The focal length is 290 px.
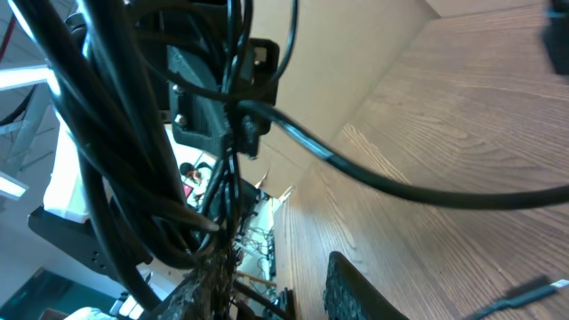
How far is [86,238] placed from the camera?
0.339 meters

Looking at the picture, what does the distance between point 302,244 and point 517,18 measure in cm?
66.3

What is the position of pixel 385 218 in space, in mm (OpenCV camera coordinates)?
(194, 113, 545)

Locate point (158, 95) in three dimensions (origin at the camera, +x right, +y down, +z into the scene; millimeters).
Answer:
(-82, -42, 191)

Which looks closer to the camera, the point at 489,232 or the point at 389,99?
the point at 489,232

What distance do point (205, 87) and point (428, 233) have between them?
424 mm

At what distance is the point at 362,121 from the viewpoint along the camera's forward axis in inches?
33.74

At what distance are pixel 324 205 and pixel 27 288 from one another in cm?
470.5

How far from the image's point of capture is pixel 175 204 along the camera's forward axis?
0.101 metres

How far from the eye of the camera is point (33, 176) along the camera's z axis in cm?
370.5

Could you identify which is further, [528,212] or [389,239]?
[389,239]

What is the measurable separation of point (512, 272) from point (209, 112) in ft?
1.227

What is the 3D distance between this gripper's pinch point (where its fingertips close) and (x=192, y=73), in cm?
11.0

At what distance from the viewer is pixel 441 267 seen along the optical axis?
39.5cm

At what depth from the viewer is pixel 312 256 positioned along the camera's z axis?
2.267 ft

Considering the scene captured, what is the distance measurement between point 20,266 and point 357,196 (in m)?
4.965

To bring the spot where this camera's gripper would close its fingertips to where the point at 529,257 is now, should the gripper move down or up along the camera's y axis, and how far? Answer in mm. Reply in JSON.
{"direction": "down", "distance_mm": 74}

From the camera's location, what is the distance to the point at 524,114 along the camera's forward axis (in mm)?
415

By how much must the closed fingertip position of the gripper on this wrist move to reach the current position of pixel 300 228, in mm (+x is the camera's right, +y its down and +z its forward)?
(52, 163, 727)

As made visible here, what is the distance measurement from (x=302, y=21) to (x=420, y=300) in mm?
748

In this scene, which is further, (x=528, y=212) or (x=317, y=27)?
(x=317, y=27)

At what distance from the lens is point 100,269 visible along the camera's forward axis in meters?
0.363

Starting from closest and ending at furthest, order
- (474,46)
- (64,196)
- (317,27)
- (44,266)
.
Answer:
(64,196)
(474,46)
(317,27)
(44,266)

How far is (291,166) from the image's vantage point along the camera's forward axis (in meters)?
1.011

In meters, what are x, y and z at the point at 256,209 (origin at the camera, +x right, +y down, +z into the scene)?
(-0.327, 0.639, 3.641)

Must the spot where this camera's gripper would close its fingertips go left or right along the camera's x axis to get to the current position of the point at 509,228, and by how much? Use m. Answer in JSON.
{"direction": "right", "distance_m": 0.277}

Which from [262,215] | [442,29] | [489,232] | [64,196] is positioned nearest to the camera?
[64,196]
